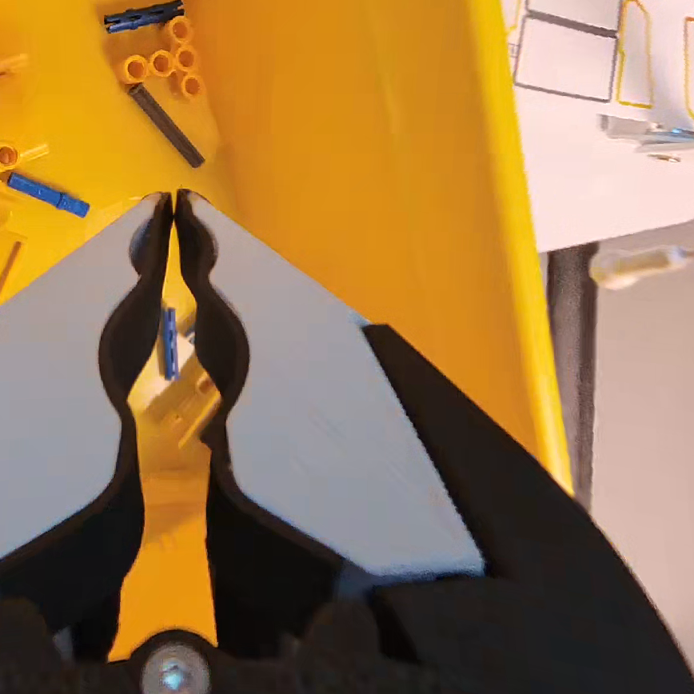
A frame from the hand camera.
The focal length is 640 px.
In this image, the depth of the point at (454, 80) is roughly 12.4 centimetres.
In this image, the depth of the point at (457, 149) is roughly 13.1 centimetres.
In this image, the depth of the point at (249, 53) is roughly 16.3 centimetres.
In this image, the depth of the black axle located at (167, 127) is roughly 17.8 centimetres.
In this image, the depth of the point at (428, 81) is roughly 12.9 centimetres.
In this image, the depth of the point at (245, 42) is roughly 16.3 centimetres.
